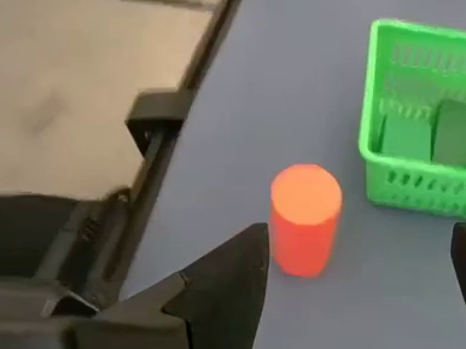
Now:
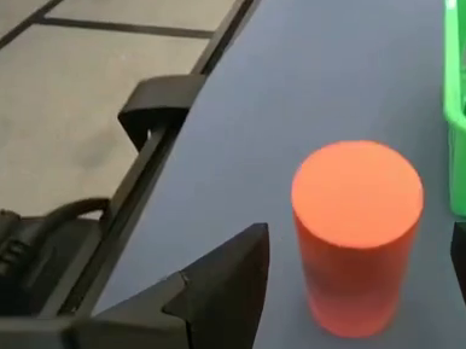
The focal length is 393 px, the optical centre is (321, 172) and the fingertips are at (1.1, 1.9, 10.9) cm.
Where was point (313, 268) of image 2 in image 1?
[281, 236]
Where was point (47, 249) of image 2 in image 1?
[107, 225]
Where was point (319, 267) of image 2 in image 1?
[285, 235]
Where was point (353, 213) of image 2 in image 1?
[304, 206]
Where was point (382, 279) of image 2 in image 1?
[320, 241]
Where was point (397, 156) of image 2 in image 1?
[329, 175]
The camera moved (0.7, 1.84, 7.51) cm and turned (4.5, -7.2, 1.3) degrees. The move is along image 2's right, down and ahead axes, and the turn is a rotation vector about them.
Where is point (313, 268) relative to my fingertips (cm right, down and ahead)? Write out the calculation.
In image 1: (281, 236)
Lens distortion: small
Without the rotation = (281, 236) rotated by (-4.5, 7.2, -1.3) degrees = (332, 268)
Parallax in x = 332 - 313 = 19 px
Pixels from centre = 332 - 321 = 11 px
Depth = (focal length * move right - pixels from centre * move ahead) / parallax = (393 * 0.7 - 11 * 7.51) / 19 = (275.1 - 82.61) / 19 = 192.49 / 19 = 10.1 cm
Right of the camera = (x - centre x) * depth / focal length = (313 - 321) * 10.1 / 393 = -0.2 cm
Down from the camera = (y - centre y) * depth / focal length = (268 - 172) * 10.1 / 393 = 2.5 cm
Offset = (right, down, depth) - fingertips = (-0.2, 2.5, 10.1) - (1.1, 1.9, 10.9) = (-1.3, 0.6, -0.8) cm
If I closed now, would that point be between the fingertips? yes
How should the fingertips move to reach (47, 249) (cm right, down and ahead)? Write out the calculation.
In image 1: (107, 225)
Lens distortion: small
Without the rotation = (107, 225) rotated by (-4.5, 7.2, -1.3) degrees = (166, 257)
Parallax in x = 166 - 47 = 119 px
Pixels from centre = 166 - 321 = -155 px
Depth = (focal length * move right - pixels from centre * move ahead) / parallax = (393 * 0.7 - (-155) * 7.51) / 119 = (275.1 - (-1164.05)) / 119 = 1439.15 / 119 = 12.1 cm
Right of the camera = (x - centre x) * depth / focal length = (47 - 321) * 12.1 / 393 = -8.4 cm
Down from the camera = (y - centre y) * depth / focal length = (249 - 172) * 12.1 / 393 = 2.4 cm
Offset = (right, down, depth) - fingertips = (-8.4, 2.4, 12.1) - (1.1, 1.9, 10.9) = (-9.5, 0.5, 1.2) cm
If I closed now, would that point be between the fingertips? no
